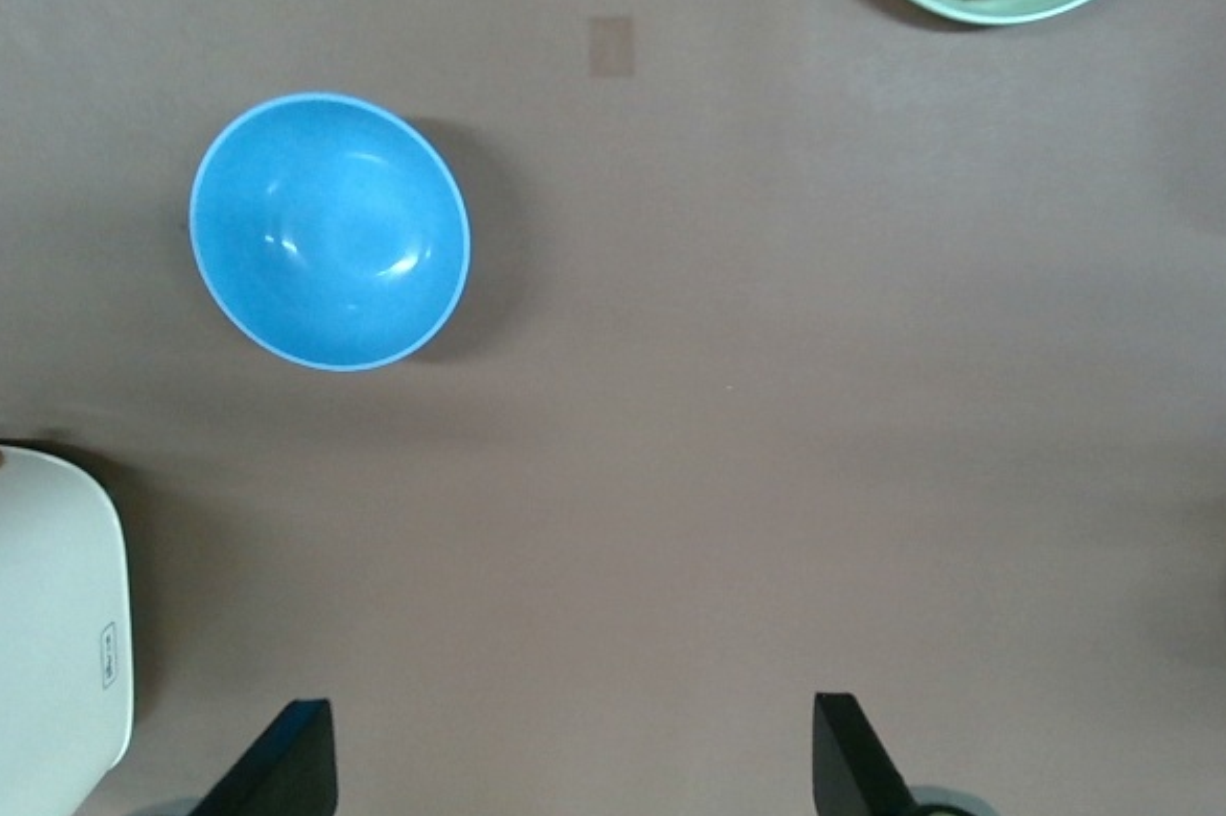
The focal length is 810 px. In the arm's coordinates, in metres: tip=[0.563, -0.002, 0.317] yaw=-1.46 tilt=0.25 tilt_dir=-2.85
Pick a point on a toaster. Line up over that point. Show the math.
Toaster: at (28, 658)
Going straight down, the gripper lands at: (584, 333)
Offset right in the image ≈ -0.283 m
Offset up in the image ≈ -0.132 m
Image right, in the arm's axes = (cos(yaw), sin(yaw)) = (cos(-1.46), sin(-1.46)) = (0.111, -0.994)
Image up, in the arm's axes = (-sin(yaw), cos(yaw)) = (0.994, 0.111)
Move = offset right · image right + offset up · image up = -0.283 · (0.111, -0.994) + (-0.132) · (0.994, 0.111) = (-0.163, 0.267) m
New position = tip + move = (0.563, -0.002) + (-0.163, 0.267) = (0.400, 0.265) m
Length of the move = √((-0.163)² + 0.267²) = 0.313 m
Already lined up (within 0.02 m)? 0.313 ≥ 0.02, so no
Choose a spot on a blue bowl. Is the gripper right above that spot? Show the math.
Blue bowl: at (331, 232)
Going straight down, the gripper lands at: (584, 333)
Offset right in the image ≈ -0.135 m
Offset up in the image ≈ 0.062 m
Image right, in the arm's axes = (cos(yaw), sin(yaw)) = (cos(-1.46), sin(-1.46)) = (0.111, -0.994)
Image up, in the arm's axes = (-sin(yaw), cos(yaw)) = (0.994, 0.111)
Move = offset right · image right + offset up · image up = -0.135 · (0.111, -0.994) + 0.062 · (0.994, 0.111) = (0.047, 0.141) m
New position = tip + move = (0.563, -0.002) + (0.047, 0.141) = (0.610, 0.139) m
Length of the move = √(0.047² + 0.141²) = 0.149 m
Lined up (within 0.02 m)? 0.149 ≥ 0.02, so no
